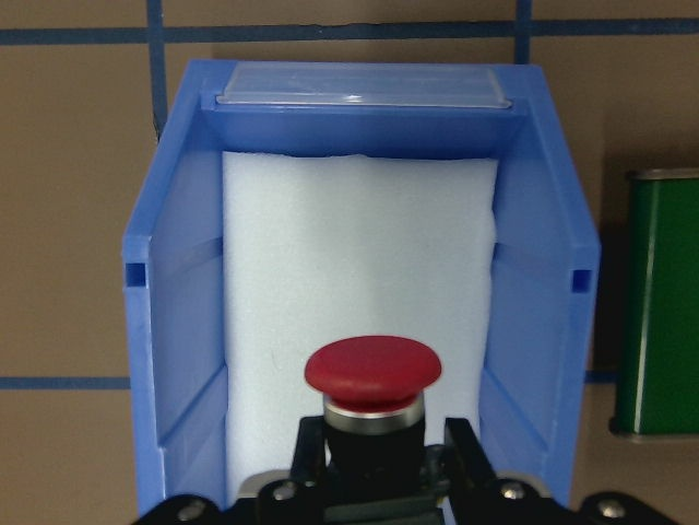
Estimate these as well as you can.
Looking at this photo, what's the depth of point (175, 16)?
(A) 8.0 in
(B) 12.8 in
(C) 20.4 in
(B) 12.8 in
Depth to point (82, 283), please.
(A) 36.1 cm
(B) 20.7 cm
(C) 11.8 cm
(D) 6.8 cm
(A) 36.1 cm
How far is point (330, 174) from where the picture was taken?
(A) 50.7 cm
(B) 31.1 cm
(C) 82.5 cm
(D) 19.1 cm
(B) 31.1 cm
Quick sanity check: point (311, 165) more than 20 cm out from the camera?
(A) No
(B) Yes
(B) Yes
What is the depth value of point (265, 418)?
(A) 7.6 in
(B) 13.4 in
(B) 13.4 in
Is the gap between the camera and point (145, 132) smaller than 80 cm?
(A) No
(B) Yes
(B) Yes
